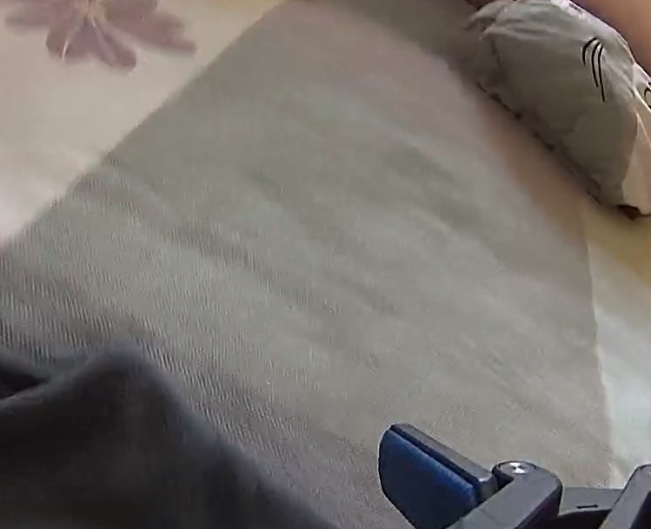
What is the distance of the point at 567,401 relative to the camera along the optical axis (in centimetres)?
26.9

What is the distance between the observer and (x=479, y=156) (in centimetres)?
39.0

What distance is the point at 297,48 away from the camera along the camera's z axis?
37.3 cm

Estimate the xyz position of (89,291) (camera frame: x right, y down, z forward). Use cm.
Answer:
(-7.0, 0.8, 18.5)

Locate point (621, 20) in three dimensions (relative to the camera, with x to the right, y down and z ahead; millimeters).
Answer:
(339, -262, 629)

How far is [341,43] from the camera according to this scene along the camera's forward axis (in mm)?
409

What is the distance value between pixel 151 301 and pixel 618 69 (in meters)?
0.416

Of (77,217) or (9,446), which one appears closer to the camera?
(9,446)

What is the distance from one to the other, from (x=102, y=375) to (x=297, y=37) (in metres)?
0.297

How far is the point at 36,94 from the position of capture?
23.9 cm

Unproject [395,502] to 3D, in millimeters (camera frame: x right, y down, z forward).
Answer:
(17, 50, 132)

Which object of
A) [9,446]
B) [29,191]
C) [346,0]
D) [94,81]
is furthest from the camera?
[346,0]

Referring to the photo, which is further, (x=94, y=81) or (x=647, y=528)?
(x=94, y=81)

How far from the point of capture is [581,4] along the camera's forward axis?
2.076 feet

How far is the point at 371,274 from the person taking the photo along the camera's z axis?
25.8 cm

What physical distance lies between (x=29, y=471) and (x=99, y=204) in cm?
10.8

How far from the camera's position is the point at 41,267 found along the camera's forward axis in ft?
0.597

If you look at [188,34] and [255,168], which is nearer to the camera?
[255,168]

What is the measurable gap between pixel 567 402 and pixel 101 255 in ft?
0.667

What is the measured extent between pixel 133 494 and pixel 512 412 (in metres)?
0.160

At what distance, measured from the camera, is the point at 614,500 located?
9.3cm

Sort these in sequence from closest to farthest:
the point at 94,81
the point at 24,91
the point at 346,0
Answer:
the point at 24,91, the point at 94,81, the point at 346,0

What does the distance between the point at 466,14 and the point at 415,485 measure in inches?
23.79
